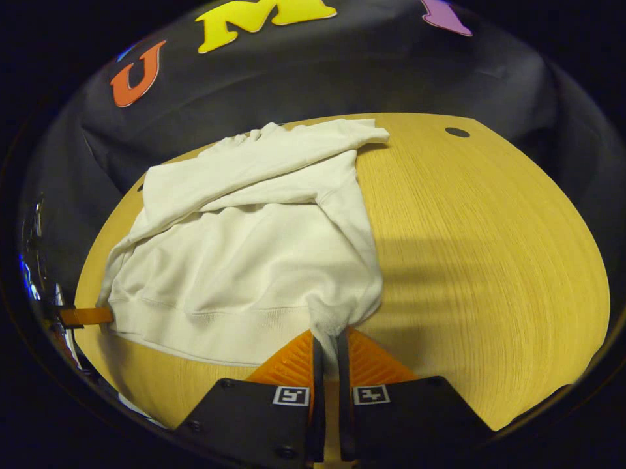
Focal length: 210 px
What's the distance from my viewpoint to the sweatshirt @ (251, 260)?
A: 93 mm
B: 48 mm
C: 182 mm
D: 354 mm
C
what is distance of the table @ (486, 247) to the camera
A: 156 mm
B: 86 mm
A
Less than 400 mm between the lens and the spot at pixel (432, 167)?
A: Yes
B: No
A
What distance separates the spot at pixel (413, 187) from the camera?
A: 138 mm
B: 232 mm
B
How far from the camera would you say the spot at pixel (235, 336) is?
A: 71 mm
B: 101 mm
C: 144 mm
C
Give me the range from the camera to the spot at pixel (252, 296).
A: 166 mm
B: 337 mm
A
